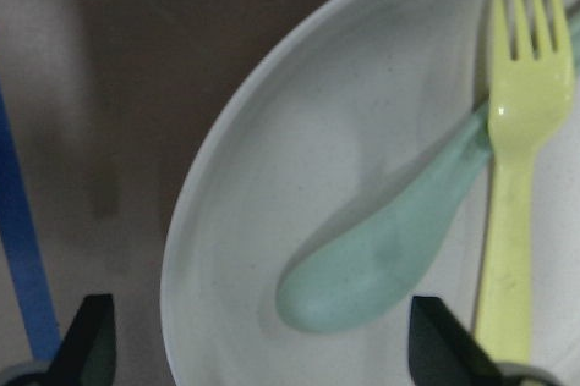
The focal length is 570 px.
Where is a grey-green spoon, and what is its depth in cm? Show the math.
Position in the image: (367, 268)
Edges: (295, 328), (488, 161)
Apparent span = sqrt((488 - 295)**2 + (328 - 161)**2) = 255 px
True span ~ 8.7 cm
Distance = focal length * true span / apparent span = 570 * 8.7 / 255 = 19.4 cm
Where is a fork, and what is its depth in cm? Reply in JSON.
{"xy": [531, 56], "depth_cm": 16.9}
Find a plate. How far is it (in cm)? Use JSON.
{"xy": [349, 105], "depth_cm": 18.6}
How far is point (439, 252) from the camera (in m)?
0.206
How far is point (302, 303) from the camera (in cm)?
19.6
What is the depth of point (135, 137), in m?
0.177
